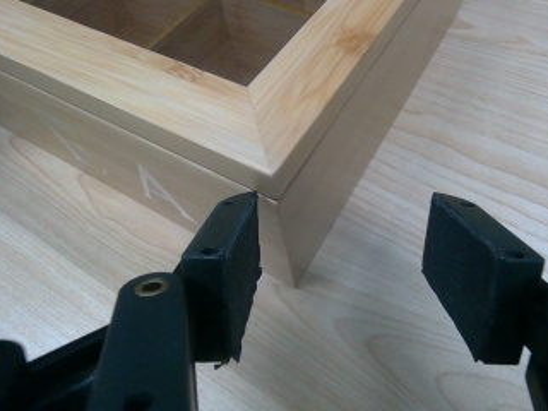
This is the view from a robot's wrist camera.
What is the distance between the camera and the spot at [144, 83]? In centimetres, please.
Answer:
9.9 centimetres.
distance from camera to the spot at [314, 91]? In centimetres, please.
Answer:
9.3 centimetres.
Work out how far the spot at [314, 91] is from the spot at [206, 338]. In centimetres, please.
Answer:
6.2 centimetres.
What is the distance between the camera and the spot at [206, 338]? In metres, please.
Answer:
0.076 metres.
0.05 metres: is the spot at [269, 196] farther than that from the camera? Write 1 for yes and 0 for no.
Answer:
1
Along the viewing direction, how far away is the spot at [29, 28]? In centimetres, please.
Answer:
12.2 centimetres.
